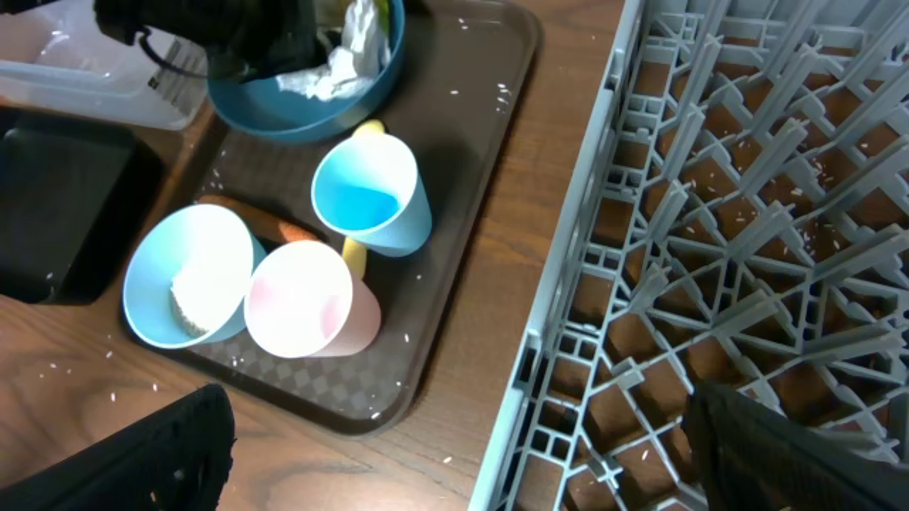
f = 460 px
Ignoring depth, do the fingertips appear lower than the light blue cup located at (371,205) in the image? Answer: Yes.
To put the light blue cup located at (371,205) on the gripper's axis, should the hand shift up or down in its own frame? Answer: Go down.
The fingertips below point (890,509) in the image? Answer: No.
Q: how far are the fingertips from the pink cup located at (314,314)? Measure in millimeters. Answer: 291 mm away.
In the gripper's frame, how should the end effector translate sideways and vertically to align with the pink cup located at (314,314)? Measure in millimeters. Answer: You'd move 109 mm left and 124 mm down.
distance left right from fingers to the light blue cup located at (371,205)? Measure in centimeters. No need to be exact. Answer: Estimate: 6 cm left.
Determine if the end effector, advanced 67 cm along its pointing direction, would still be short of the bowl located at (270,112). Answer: No
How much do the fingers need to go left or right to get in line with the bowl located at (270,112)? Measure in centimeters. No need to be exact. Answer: 18 cm left, approximately.
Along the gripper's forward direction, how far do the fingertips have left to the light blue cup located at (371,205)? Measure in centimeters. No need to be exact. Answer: Estimated 28 cm.
